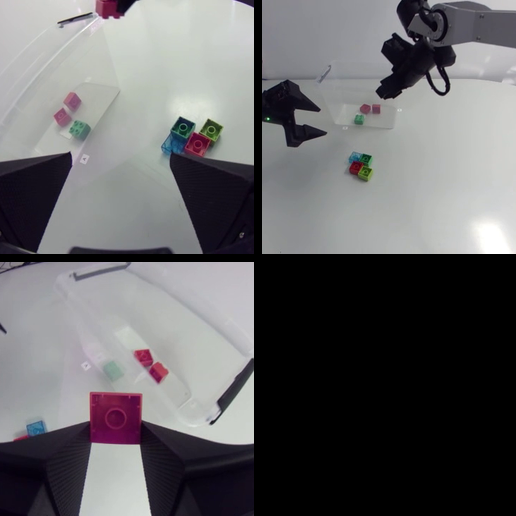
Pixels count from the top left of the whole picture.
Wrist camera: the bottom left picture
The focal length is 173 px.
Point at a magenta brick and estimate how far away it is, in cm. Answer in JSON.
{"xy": [115, 421], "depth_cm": 10.1}
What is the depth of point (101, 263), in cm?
25.4
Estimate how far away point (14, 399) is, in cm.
30.5
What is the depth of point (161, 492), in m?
0.058
